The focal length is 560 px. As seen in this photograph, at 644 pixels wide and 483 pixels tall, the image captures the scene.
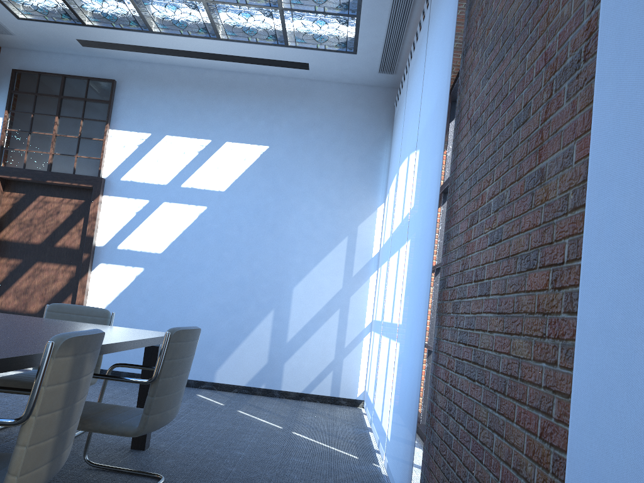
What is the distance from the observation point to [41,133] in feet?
23.0

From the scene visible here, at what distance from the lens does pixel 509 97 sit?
7.04 ft

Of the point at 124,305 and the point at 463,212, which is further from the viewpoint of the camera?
the point at 124,305

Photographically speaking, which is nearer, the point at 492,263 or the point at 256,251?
the point at 492,263

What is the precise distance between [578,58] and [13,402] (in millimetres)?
5104

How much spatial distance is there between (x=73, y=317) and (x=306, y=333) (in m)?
3.03

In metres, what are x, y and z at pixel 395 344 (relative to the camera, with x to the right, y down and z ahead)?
(0.56, 0.62, 4.23)

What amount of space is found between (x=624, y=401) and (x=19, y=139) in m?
7.69

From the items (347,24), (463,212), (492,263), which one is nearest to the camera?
(492,263)

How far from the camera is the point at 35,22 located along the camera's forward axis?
6398 mm

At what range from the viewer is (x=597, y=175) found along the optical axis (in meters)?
1.14

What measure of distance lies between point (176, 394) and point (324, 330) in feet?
12.4

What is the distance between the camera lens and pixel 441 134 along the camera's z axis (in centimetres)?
316

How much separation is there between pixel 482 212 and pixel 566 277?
3.19 feet

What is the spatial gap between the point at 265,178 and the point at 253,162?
253 mm

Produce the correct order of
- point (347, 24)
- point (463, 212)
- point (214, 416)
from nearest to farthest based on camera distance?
1. point (463, 212)
2. point (214, 416)
3. point (347, 24)

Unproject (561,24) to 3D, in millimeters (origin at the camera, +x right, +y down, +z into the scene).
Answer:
(716, -715, 1663)

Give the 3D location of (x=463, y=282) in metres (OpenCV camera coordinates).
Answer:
(0.65, 0.09, 2.55)

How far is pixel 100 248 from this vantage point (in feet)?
22.8

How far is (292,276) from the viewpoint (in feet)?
22.5

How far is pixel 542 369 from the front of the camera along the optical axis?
1514 mm

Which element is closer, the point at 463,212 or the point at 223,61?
the point at 463,212

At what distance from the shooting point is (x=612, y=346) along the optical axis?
3.30ft
